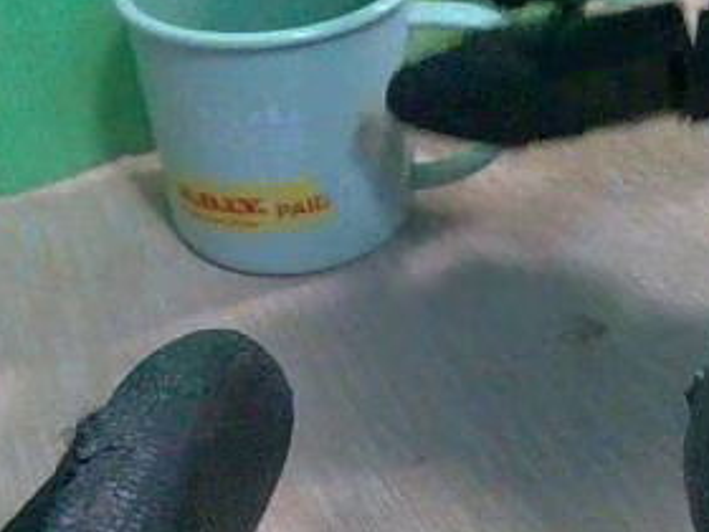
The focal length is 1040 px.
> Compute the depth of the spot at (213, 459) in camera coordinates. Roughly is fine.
about 0.08 metres
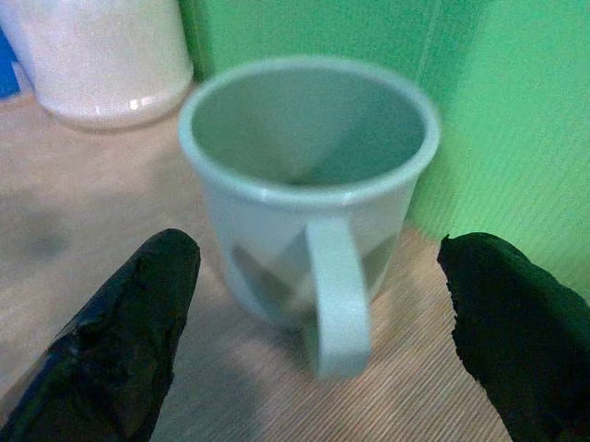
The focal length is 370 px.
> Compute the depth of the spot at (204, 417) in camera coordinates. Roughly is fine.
about 0.14 metres
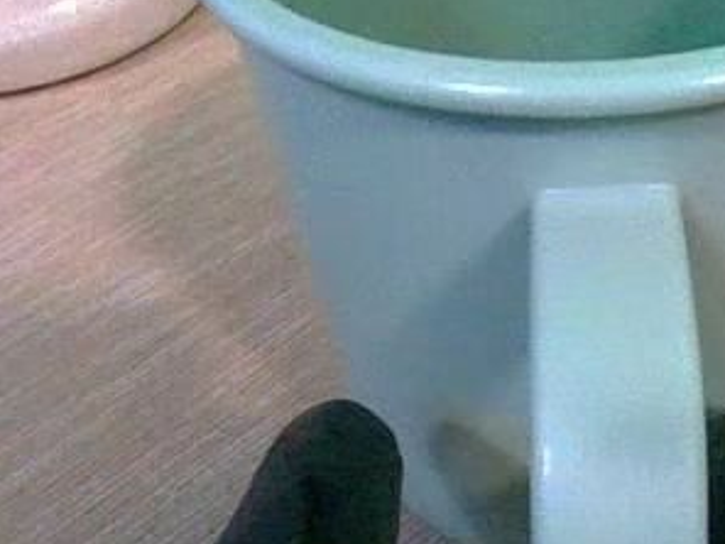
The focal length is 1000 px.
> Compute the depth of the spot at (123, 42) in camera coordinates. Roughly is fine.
about 0.26 metres
